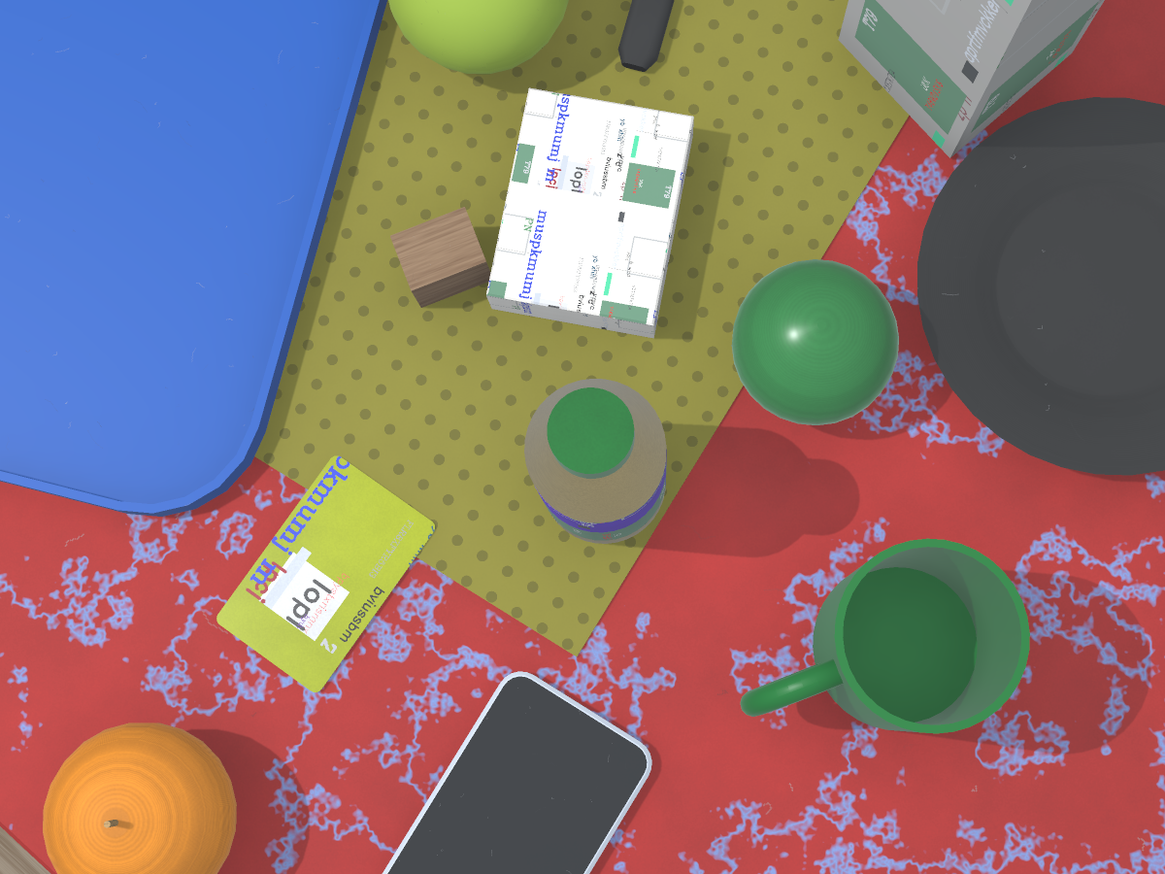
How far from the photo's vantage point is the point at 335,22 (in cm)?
79.6

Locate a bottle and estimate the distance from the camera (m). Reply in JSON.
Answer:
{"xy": [598, 459], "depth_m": 0.623}

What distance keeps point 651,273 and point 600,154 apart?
0.180 feet

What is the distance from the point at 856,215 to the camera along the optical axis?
0.777 meters

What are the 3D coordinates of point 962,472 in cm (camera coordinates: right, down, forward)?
(15.8, 1.5, 75.9)

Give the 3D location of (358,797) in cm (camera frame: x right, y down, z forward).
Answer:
(-9.2, 14.8, 75.0)

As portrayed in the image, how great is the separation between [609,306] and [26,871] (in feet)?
2.839

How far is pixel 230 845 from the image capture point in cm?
71.8

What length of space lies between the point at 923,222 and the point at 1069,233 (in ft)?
0.199

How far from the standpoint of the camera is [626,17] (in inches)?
31.23

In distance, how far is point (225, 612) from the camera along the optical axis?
76.1cm

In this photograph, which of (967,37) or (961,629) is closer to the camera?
(967,37)

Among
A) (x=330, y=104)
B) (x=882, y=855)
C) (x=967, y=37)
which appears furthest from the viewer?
(x=330, y=104)

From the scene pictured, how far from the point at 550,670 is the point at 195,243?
0.238 metres

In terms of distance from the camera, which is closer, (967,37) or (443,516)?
(967,37)

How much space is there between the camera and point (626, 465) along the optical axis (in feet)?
2.107

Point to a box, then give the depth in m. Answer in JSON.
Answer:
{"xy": [590, 213], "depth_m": 0.753}

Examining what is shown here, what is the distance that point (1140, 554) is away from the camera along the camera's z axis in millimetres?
750

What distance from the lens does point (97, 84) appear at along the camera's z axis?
0.796 metres
